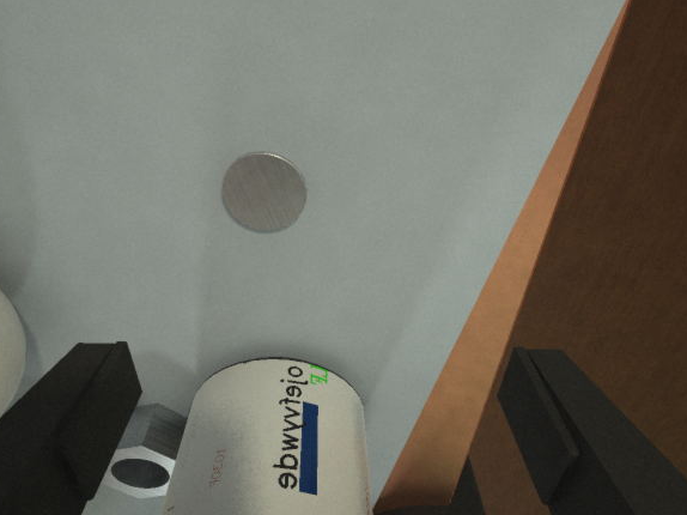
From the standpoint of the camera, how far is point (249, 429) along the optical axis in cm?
13.9

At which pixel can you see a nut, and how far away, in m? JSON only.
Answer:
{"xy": [150, 442], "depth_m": 0.170}

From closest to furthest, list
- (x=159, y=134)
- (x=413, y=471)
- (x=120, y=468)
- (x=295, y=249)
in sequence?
(x=159, y=134)
(x=295, y=249)
(x=120, y=468)
(x=413, y=471)

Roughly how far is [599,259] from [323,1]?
55.87 inches

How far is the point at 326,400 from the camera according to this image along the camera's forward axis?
0.156m

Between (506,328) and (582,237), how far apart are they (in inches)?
49.30

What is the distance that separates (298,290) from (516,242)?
75 mm

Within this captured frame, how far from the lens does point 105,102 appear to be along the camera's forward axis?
0.368 feet

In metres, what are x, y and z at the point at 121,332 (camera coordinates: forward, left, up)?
(0.159, 0.085, -0.029)

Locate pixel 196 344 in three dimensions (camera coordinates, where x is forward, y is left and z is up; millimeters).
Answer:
(164, 58, -34)

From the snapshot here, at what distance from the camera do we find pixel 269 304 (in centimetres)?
15.4

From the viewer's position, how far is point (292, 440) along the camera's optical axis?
0.137 metres

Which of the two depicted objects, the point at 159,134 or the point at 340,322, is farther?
the point at 340,322

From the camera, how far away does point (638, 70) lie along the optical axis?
0.999 metres

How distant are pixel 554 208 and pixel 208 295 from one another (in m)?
0.119

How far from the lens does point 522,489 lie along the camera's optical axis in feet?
6.797

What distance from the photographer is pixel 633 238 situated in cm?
126.3

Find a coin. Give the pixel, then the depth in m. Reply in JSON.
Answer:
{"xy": [265, 191], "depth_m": 0.126}

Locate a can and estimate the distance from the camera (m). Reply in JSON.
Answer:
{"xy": [271, 465], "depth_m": 0.129}

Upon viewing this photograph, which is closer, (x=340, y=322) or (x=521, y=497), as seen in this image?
(x=340, y=322)
